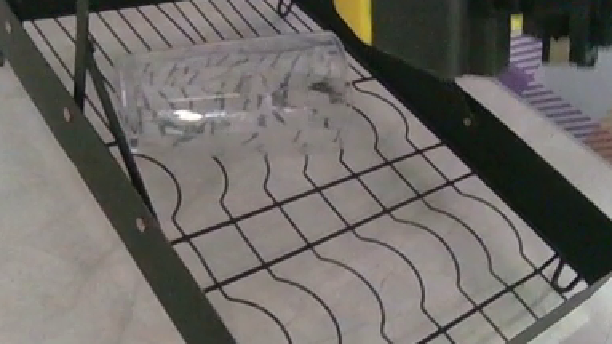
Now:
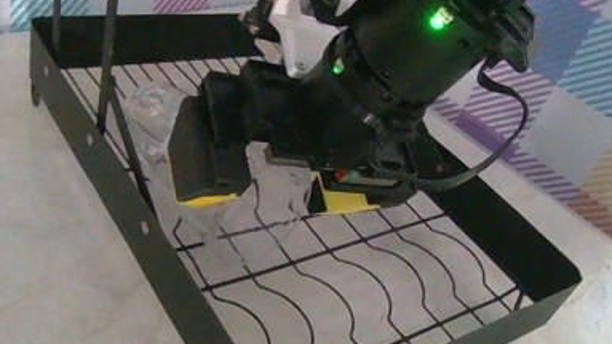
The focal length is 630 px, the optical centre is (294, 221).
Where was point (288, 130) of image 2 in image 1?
moved
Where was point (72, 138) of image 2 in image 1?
[30, 85]
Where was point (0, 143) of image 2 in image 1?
out of view
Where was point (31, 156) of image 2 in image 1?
out of view
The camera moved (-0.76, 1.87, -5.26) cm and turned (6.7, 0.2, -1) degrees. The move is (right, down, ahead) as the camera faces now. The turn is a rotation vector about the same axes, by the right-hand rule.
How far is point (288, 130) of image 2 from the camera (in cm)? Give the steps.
Same point in image 1: it moved, so can't triangulate
Estimated depth: about 32.8 cm
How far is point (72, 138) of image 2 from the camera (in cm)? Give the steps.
Same point in image 1: (30, 85)
Lens distortion: small
With the camera's turn undone = (30, 85) rotated by (-6.7, -0.2, 1) degrees = (34, 156)
Parallax in x = 34 - 72 = -38 px
Pixels from centre = 34 - 294 = -260 px
Depth = (focal length * move right - pixels from centre * move ahead) / parallax = (630 * (-0.76) - (-260) * (-5.26)) / (-38) = (-478.8 - 1367.6) / (-38) = -1846.4 / (-38) = 48.6 cm
